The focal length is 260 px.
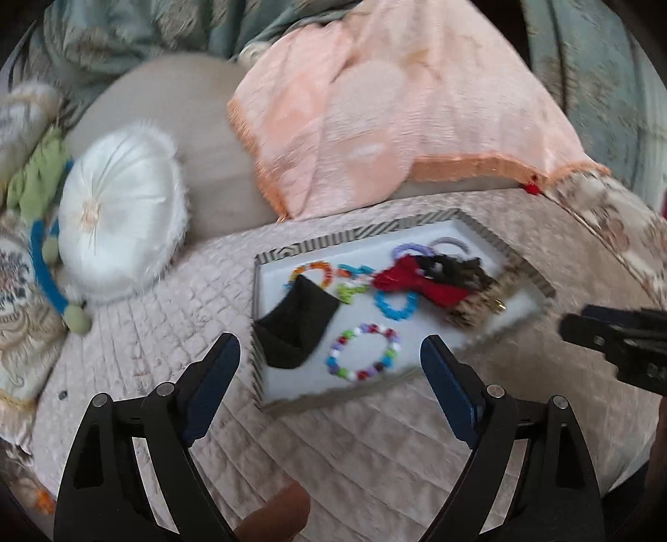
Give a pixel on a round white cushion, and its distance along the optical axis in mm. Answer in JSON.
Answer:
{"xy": [120, 221], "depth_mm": 349}

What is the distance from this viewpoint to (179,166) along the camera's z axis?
417 millimetres

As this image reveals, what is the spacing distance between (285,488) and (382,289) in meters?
0.22

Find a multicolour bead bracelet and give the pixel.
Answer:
(339, 342)

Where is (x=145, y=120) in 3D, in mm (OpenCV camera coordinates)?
(-418, -348, 392)

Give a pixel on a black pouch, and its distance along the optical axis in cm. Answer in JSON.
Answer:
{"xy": [298, 321], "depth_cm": 23.2}

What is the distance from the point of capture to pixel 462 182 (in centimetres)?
49.1

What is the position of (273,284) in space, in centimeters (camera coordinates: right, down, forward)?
(-7.8, 1.5, 34.9)

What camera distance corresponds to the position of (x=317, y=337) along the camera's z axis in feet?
0.76

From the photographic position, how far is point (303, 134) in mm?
423

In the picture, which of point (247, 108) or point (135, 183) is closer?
point (135, 183)

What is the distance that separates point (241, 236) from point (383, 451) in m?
0.47

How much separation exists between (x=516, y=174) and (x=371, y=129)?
0.39m

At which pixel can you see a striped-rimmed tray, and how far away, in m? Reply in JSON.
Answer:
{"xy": [333, 242], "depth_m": 0.366}

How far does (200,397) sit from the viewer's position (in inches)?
2.82

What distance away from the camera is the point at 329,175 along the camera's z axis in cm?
47.7

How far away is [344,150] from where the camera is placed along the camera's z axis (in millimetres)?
451

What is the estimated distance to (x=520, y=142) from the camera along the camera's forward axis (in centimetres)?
43.3

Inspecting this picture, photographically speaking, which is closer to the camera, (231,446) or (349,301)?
(231,446)

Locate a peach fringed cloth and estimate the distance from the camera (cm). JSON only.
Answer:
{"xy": [375, 125], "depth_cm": 42.3}

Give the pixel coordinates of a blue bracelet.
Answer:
(395, 305)

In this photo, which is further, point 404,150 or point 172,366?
point 404,150

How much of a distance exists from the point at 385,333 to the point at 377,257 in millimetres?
134
